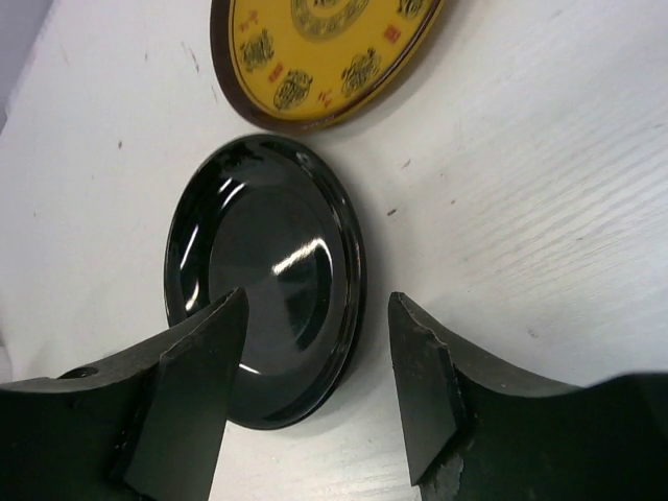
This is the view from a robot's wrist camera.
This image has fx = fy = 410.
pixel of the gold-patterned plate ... (x=324, y=52)
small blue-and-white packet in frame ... False
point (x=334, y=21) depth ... 19.7 cm
